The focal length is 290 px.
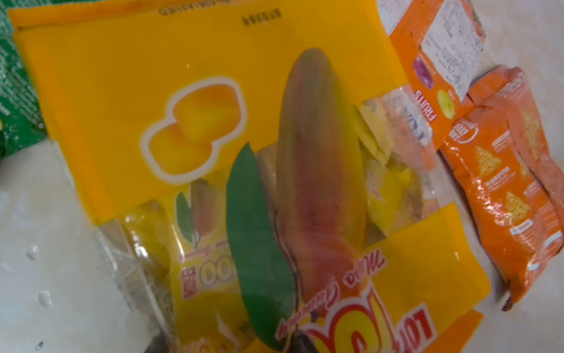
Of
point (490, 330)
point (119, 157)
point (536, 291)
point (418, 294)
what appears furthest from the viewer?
point (536, 291)

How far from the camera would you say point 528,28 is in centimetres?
33.2

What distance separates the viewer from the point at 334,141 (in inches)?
4.42

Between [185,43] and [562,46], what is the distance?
16.41 inches

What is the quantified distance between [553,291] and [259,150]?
31.1 centimetres

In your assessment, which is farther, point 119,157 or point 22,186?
point 22,186

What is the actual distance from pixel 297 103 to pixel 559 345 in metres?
0.313

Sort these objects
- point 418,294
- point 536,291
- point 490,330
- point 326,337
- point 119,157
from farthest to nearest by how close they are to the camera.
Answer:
point 536,291
point 490,330
point 418,294
point 326,337
point 119,157

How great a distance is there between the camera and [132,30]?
0.079m

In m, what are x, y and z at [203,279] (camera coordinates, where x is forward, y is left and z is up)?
(0.077, 0.022, -0.027)

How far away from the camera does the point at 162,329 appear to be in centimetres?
7.3

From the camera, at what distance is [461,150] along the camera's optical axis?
0.225 meters

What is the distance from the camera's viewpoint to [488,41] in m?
0.297

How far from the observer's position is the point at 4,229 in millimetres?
101

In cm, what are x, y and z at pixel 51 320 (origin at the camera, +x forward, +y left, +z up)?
(10.6, 9.7, -5.7)

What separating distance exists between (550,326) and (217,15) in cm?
33.6

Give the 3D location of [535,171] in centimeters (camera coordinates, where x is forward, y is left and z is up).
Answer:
(25.8, -18.5, 0.3)

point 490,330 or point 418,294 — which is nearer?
point 418,294

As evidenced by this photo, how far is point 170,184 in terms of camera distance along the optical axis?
75 millimetres

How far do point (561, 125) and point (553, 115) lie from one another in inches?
0.53

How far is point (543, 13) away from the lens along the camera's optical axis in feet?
1.147

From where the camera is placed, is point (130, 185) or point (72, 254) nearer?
point (130, 185)

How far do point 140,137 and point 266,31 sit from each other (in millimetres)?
58
